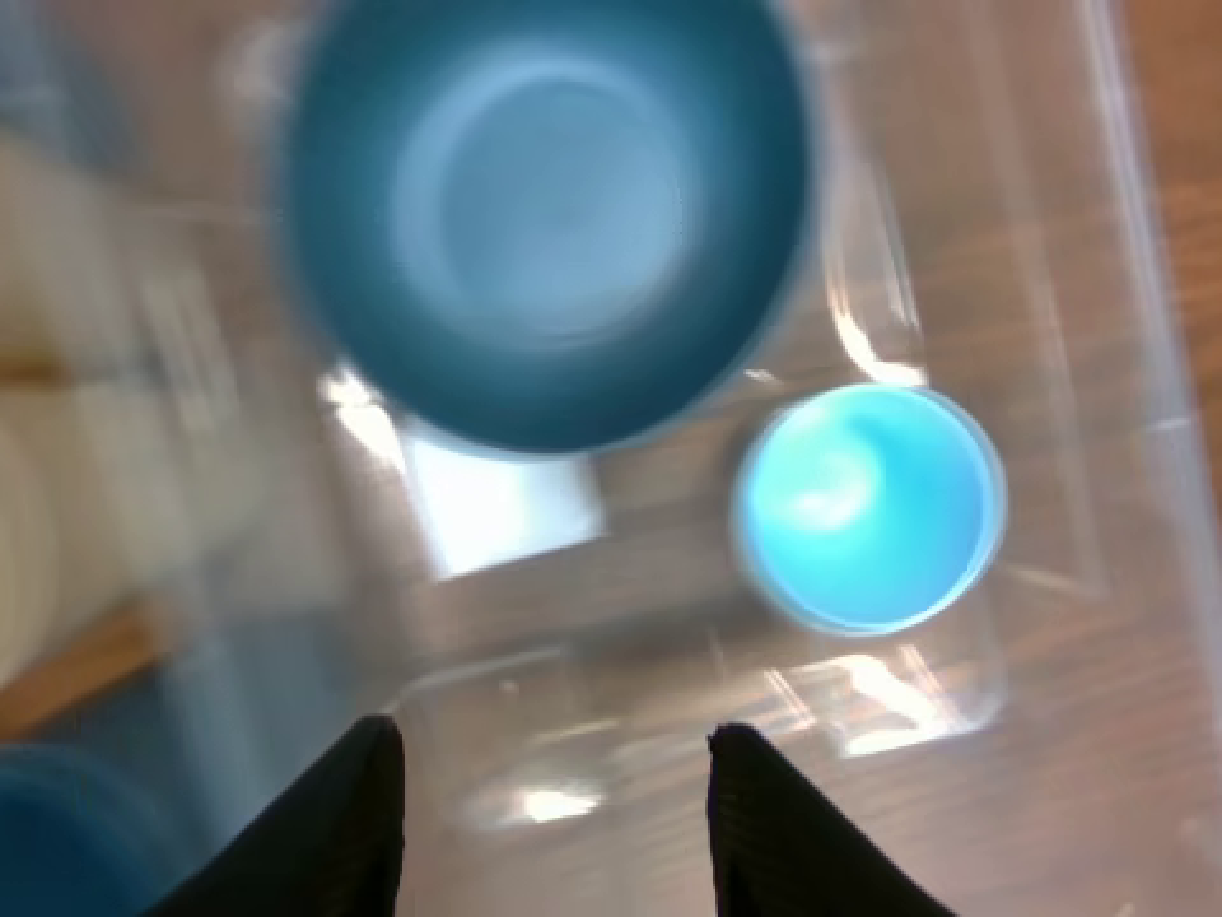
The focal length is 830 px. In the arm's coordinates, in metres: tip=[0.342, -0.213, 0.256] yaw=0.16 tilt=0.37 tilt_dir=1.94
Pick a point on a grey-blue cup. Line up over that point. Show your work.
Grey-blue cup: pixel (546, 161)
Going straight down, the gripper lands at: (609, 483)
Error right in the image: about -0.025 m
Error up in the image: about 0.124 m
Image right, in the arm's axes = (cos(yaw), sin(yaw)) = (cos(0.16), sin(0.16)) = (0.987, 0.159)
Image up, in the arm's axes = (-sin(yaw), cos(yaw)) = (-0.159, 0.987)
Move = error right * image right + error up * image up = -0.025 * (0.987, 0.159) + 0.124 * (-0.159, 0.987) = (-0.044, 0.118) m
New position = tip + move = (0.342, -0.213) + (-0.044, 0.118) = (0.298, -0.095) m
Distance to move = sqrt((-0.044)^2 + 0.118^2) = 0.126 m
Lined up before the move (within 0.02 m)? 0.126 >= 0.02, so no
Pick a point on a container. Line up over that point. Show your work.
Container: pixel (1022, 734)
Going straight down, the gripper lands at: (609, 483)
Error right in the image: about 0.175 m
Error up in the image: about -0.104 m
Image right, in the arm's axes = (cos(yaw), sin(yaw)) = (cos(0.16), sin(0.16)) = (0.987, 0.159)
Image up, in the arm's axes = (-sin(yaw), cos(yaw)) = (-0.159, 0.987)
Move = error right * image right + error up * image up = 0.175 * (0.987, 0.159) + (-0.104) * (-0.159, 0.987) = (0.189, -0.075) m
New position = tip + move = (0.342, -0.213) + (0.189, -0.075) = (0.531, -0.288) m
Distance to move = sqrt(0.189^2 + (-0.075)^2) = 0.203 m
Lined up before the move (within 0.02 m)? 0.203 >= 0.02, so no
